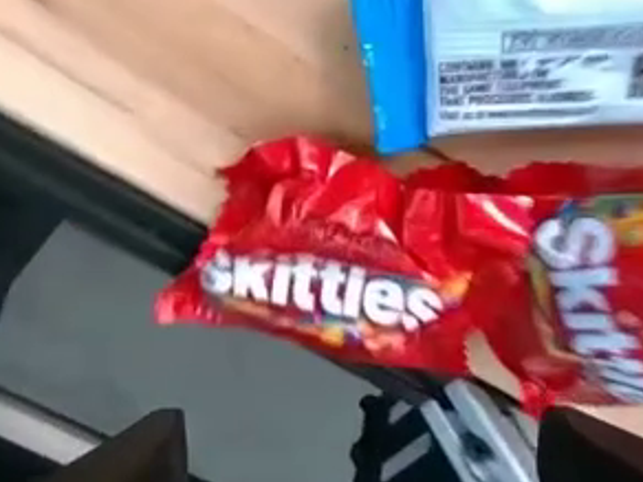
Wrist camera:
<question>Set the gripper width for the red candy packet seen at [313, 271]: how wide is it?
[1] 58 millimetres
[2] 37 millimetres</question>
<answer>[1]</answer>
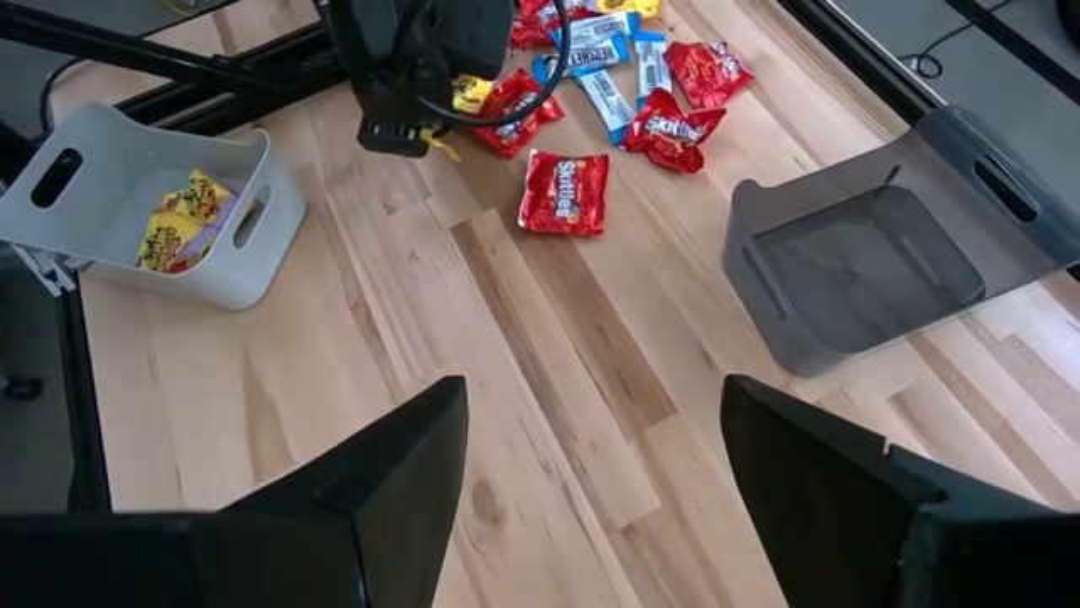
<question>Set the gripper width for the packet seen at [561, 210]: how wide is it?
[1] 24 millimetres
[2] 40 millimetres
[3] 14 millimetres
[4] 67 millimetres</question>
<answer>[4]</answer>
